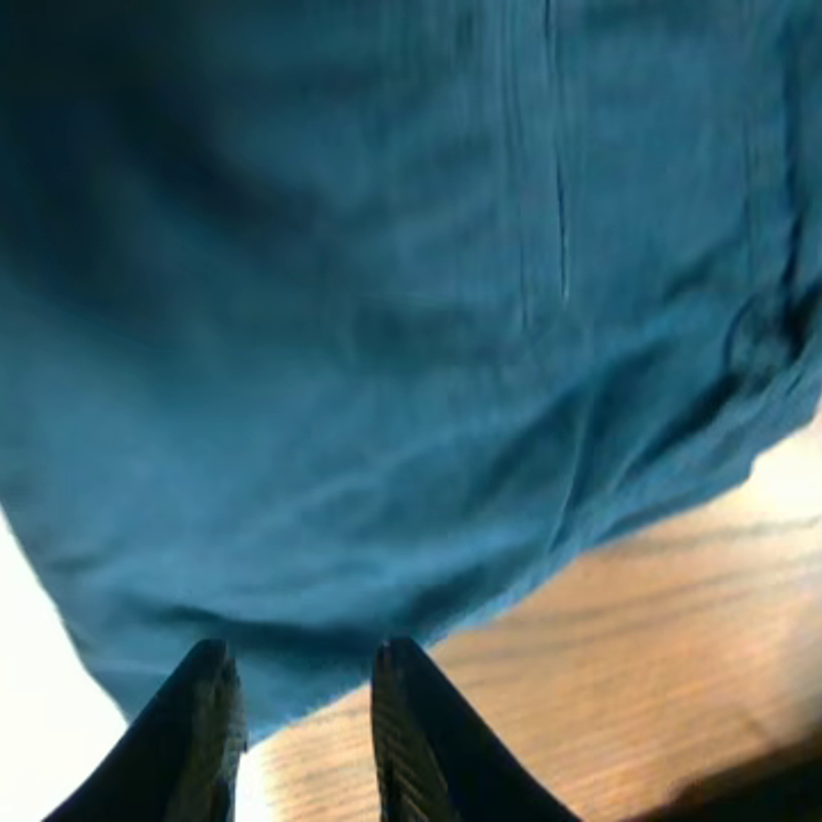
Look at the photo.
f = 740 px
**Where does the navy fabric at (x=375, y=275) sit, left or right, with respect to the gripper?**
right

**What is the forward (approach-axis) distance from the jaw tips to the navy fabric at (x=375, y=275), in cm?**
approximately 11.7 centimetres

